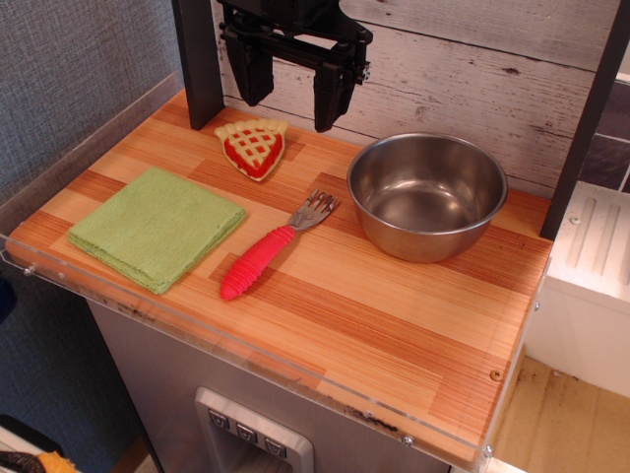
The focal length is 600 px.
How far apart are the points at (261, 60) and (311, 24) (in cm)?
5.8
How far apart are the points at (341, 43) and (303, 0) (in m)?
0.033
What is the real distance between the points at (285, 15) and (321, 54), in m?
0.031
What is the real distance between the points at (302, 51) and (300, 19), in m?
0.024
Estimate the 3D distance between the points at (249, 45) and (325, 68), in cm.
5.6
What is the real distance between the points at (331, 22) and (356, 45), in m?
0.022
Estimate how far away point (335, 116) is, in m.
0.381
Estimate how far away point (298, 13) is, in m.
0.329
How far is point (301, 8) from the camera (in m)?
0.327
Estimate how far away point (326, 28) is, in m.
0.335
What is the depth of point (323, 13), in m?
0.346
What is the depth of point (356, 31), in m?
0.333
